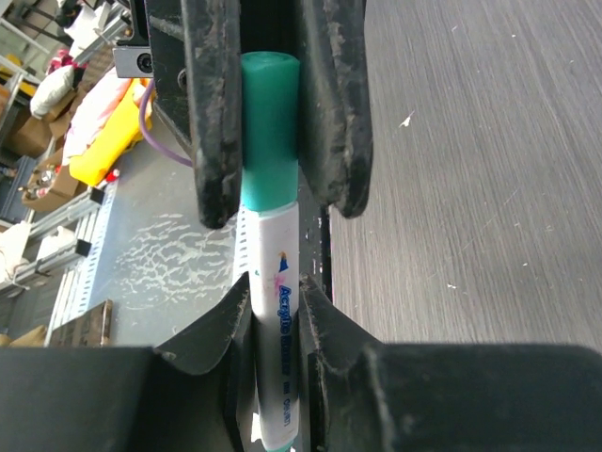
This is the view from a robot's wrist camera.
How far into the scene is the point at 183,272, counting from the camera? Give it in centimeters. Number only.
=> 55.4
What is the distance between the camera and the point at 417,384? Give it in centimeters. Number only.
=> 3.2
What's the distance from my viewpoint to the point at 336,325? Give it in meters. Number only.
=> 0.093
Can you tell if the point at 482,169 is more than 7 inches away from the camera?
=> yes
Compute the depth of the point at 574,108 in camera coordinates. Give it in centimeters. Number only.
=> 34.7
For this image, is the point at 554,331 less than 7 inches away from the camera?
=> no
